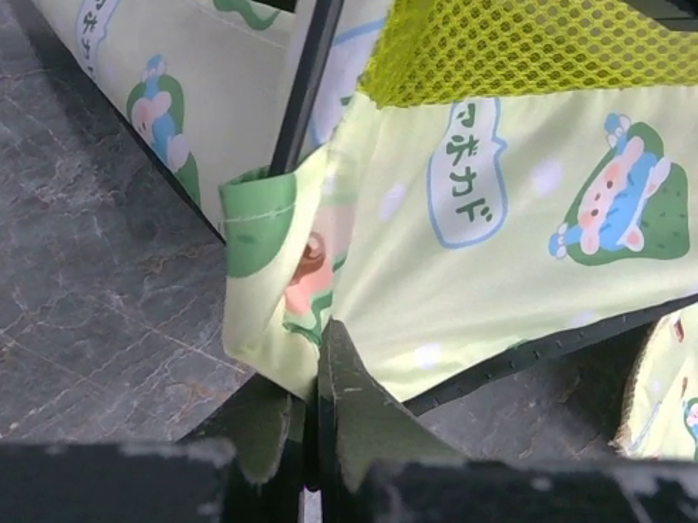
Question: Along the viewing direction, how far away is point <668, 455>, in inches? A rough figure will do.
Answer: 19 inches

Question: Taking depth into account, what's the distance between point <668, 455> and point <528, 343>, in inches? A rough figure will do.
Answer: 15 inches

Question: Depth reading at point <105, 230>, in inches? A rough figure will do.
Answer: 13 inches

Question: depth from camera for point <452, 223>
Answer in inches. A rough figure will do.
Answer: 7 inches

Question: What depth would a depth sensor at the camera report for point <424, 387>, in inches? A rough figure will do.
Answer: 7 inches

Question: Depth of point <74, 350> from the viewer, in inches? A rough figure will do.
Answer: 12 inches

